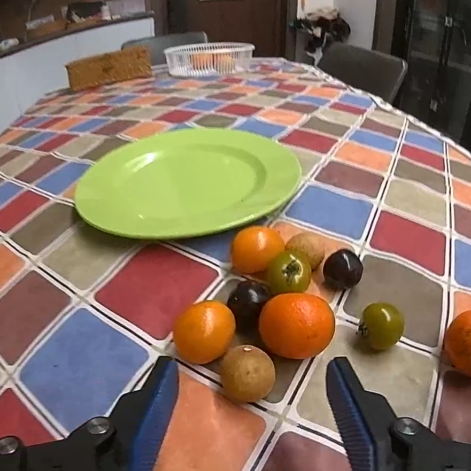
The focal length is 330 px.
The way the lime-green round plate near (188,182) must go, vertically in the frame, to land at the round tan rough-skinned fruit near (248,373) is down.
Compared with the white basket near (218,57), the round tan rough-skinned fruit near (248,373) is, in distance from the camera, closer.
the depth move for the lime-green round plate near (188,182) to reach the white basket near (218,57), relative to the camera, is farther
